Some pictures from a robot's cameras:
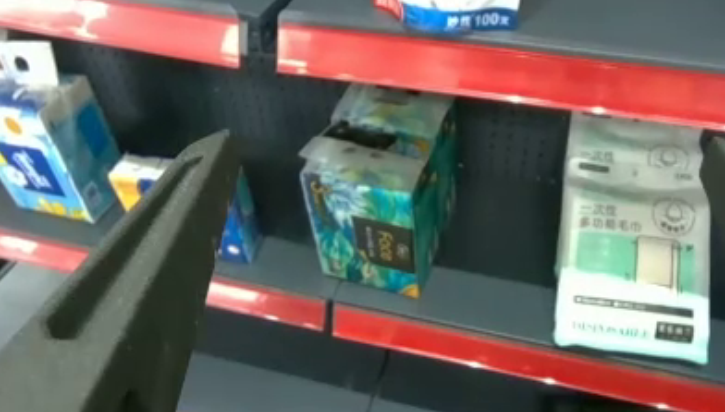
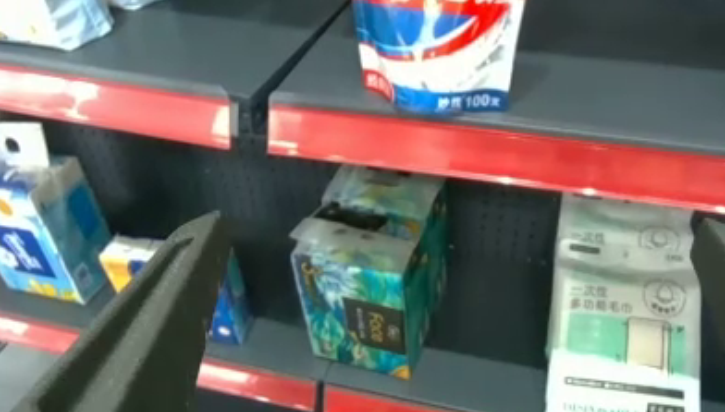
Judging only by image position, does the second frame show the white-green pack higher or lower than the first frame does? Lower
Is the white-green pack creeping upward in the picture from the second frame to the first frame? Yes
